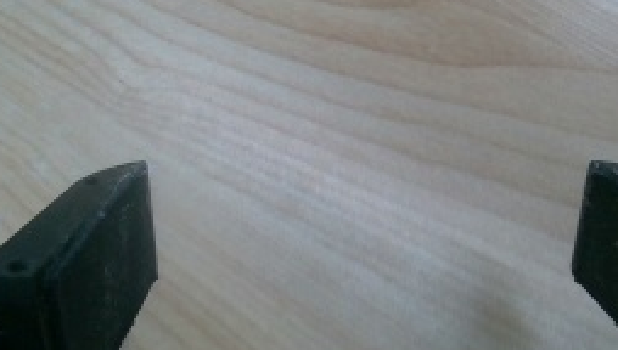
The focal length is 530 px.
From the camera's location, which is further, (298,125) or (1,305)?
(298,125)

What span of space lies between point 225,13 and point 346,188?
0.226 feet

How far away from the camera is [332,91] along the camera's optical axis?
0.148 m

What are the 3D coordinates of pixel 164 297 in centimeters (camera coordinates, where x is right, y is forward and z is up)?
(-3.5, 12.9, -3.0)

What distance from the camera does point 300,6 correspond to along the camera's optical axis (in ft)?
0.529

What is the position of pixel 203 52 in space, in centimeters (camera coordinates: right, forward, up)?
(-3.1, 15.7, 3.7)

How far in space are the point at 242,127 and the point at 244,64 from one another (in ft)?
0.069

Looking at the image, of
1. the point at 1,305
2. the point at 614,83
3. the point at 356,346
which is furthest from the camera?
the point at 614,83

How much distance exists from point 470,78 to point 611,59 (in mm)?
40

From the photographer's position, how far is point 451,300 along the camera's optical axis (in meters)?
0.123

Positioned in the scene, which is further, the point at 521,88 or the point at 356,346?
the point at 521,88

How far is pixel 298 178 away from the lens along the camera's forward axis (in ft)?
0.454

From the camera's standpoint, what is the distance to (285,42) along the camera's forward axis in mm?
156

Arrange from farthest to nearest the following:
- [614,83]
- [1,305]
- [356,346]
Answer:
[614,83] → [356,346] → [1,305]

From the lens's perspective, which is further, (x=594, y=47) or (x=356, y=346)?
(x=594, y=47)

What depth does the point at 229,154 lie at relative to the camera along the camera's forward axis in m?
0.143

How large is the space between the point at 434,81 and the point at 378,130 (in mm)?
22

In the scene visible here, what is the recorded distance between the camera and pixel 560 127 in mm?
138

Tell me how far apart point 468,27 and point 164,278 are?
10.9 cm

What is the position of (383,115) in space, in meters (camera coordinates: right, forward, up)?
(0.020, 0.144, 0.016)

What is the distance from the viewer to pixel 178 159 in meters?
0.143

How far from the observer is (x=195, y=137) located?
0.146 metres

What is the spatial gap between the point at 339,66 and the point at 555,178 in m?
0.066
